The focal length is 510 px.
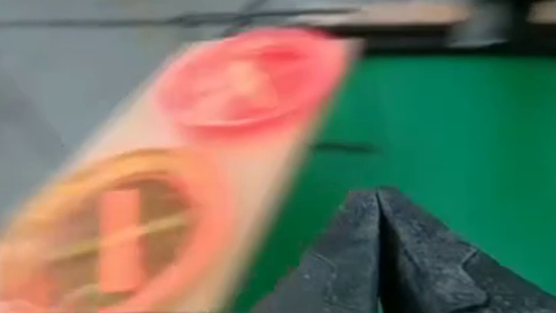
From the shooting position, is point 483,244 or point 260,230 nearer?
point 260,230

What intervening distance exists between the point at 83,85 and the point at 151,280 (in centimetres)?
261.3

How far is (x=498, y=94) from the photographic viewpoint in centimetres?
61.4

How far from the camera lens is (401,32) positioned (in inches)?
29.82

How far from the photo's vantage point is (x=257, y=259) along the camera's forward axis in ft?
1.70

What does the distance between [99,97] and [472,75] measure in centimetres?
225.1

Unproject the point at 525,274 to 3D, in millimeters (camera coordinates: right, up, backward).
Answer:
(216, -103, -428)

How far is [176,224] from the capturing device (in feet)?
1.19

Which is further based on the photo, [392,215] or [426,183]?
[426,183]

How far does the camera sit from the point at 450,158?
0.55 meters

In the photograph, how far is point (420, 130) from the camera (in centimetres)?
60.0

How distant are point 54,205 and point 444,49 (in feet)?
1.78

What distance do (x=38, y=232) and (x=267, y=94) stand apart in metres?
0.21

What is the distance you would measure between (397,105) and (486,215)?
0.691 feet

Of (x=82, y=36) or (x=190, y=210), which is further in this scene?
(x=82, y=36)

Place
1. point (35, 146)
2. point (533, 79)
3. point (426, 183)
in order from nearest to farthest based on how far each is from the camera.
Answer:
1. point (426, 183)
2. point (533, 79)
3. point (35, 146)

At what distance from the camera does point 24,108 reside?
2.68 meters

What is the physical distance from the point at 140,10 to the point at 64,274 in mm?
3234

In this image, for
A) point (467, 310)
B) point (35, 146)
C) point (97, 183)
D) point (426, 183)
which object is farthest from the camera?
point (35, 146)

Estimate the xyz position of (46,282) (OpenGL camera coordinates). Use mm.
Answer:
(-149, -81, -348)

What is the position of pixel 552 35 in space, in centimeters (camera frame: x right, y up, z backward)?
(37.5, 16.6, -64.9)

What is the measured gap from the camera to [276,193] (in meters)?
0.37

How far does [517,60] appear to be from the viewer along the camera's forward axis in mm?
658
